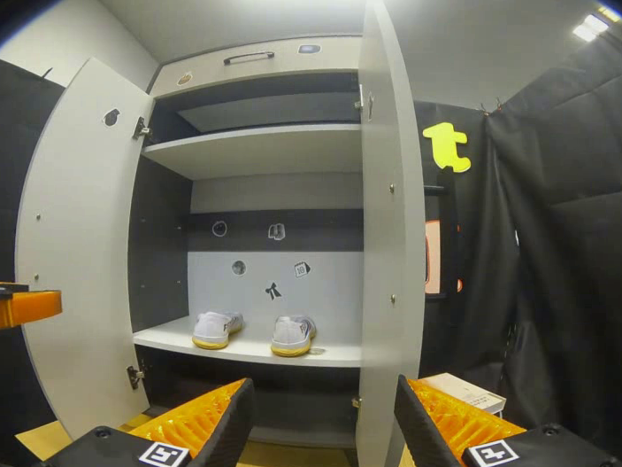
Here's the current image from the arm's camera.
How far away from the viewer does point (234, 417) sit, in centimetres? 9.9 centimetres
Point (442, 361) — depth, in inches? 34.9 inches
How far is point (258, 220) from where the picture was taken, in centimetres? 74.9 centimetres
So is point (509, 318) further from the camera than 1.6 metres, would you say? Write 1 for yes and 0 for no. 0
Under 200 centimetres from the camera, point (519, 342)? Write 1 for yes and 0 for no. 1
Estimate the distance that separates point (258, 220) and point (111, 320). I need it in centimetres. 46.4 centimetres
